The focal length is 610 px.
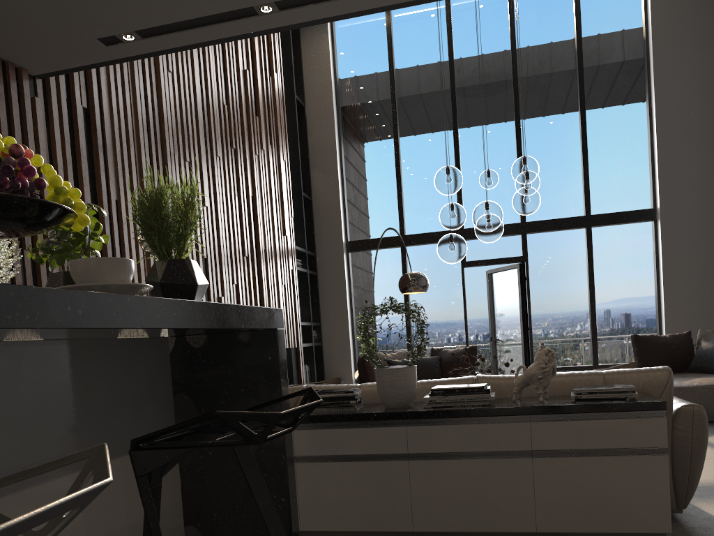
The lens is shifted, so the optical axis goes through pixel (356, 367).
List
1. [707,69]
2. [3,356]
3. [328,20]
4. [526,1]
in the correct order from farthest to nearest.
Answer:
[526,1], [707,69], [328,20], [3,356]

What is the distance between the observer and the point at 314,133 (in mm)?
8962

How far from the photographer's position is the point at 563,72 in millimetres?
8380

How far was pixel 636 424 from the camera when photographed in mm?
2696

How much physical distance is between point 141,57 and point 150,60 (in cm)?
150

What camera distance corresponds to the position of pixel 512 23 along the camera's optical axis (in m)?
8.39

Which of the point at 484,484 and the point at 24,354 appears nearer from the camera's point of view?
the point at 24,354

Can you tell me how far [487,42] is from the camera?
8586 mm

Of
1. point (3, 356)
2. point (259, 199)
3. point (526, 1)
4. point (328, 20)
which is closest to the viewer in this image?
point (3, 356)

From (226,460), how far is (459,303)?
25.2 ft

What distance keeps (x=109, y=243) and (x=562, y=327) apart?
648cm

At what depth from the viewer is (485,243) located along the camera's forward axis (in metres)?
8.76

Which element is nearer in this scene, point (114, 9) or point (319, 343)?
point (114, 9)

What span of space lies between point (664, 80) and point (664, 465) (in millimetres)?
7119

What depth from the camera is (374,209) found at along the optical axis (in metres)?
9.10

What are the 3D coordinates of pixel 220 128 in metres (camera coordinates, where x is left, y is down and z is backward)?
(1.28, -2.25, -5.74)

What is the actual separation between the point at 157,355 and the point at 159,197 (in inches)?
15.0

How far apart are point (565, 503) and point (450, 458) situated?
0.55 metres

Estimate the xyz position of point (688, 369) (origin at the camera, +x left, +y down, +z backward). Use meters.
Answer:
(-3.75, 0.02, -6.91)

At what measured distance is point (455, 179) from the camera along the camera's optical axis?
5.00 metres

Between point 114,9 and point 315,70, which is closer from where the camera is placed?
point 114,9

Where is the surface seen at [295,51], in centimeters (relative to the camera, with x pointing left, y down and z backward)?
(89, -461, -891)

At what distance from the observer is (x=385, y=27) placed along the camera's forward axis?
29.2 feet
